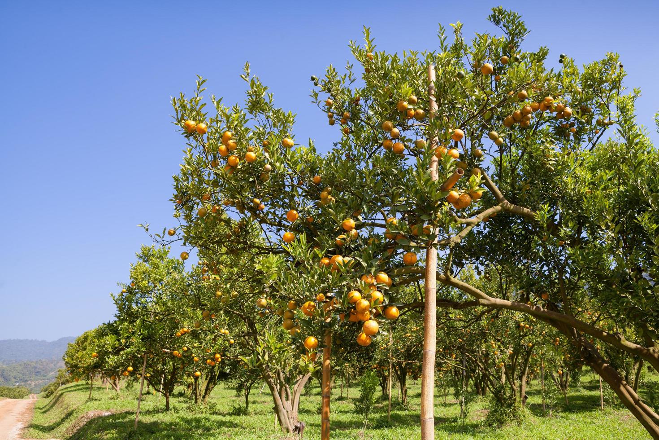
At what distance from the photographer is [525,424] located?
44.8ft

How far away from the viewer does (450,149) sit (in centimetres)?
344

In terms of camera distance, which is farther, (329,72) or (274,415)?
(274,415)

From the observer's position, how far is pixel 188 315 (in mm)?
10820

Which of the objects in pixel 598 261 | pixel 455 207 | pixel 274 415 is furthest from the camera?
pixel 274 415

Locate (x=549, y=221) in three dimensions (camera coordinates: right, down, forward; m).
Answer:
(2.83, 0.01, 4.69)

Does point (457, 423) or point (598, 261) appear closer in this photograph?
point (598, 261)

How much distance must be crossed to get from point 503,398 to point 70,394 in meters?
33.9

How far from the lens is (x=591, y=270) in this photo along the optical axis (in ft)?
13.3

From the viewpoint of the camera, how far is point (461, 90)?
396 cm

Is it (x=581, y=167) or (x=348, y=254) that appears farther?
(x=581, y=167)

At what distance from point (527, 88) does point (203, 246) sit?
13.8 ft

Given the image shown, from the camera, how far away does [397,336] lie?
55.9 feet

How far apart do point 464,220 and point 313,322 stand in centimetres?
192

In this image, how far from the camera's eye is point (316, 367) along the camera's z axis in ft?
9.95

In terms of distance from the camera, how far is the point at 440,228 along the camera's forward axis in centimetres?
340

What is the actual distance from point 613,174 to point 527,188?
111cm

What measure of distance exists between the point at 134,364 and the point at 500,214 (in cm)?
1434

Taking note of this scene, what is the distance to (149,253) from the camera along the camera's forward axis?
48.8 feet

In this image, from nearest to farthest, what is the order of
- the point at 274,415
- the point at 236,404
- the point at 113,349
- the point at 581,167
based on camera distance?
the point at 581,167
the point at 113,349
the point at 274,415
the point at 236,404

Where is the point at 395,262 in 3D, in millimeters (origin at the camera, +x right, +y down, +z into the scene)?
(678, 437, 3770)

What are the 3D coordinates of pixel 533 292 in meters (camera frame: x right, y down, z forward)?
(2.89, 1.02, 5.17)

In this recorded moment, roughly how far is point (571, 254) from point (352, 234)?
263 centimetres
